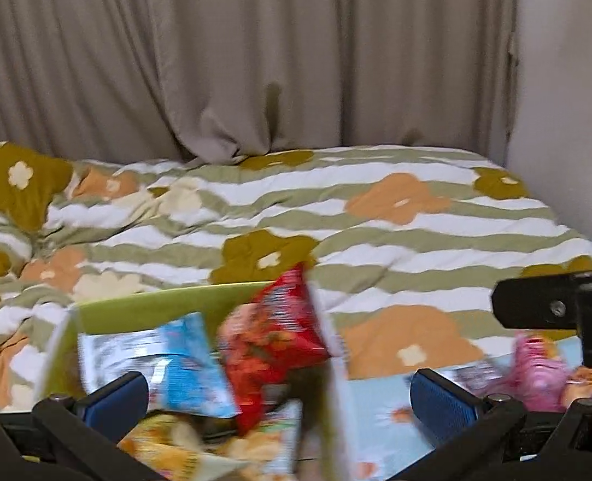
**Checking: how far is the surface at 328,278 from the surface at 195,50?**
Roughly 0.823 m in a straight line.

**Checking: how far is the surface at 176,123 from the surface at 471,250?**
Roughly 0.906 m in a straight line.

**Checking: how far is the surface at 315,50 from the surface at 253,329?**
Roughly 1.130 m in a straight line.

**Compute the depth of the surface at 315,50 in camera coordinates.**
1.205 m from the camera.

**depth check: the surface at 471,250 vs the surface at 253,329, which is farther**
the surface at 471,250

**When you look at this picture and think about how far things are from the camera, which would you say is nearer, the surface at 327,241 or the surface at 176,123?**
The surface at 327,241 is closer.

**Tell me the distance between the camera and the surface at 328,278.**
Close to 0.801 m.

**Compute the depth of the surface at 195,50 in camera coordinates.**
Roughly 1.127 m from the viewpoint.

